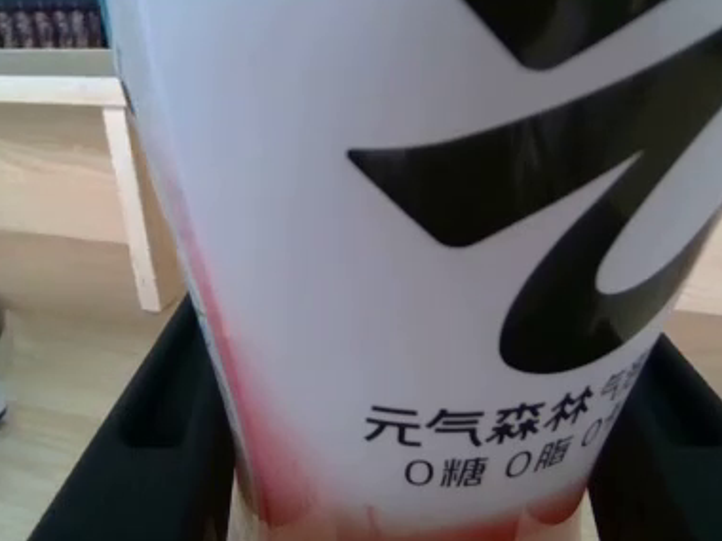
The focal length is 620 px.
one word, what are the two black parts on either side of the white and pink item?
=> Fingers
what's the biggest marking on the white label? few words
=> a bold black Chinese character
Farther one, the spot at <71, 169> or the spot at <645, 466>?
=> In this photo, of the spot at <71, 169> and the spot at <645, 466>, the more distant one is the spot at <71, 169>.
How much depth separates the bottle at <455, 230> from the spot at <8, 126>?
=> How much farther the spot at <8, 126> is than the bottle at <455, 230> from the camera: 54 cm.
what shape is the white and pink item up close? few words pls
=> rounded, like a cylinder
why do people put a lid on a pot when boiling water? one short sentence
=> A lid keeps the heat in so the water boils faster.
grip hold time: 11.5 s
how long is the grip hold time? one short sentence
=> The grip hold time is 11.5 s.
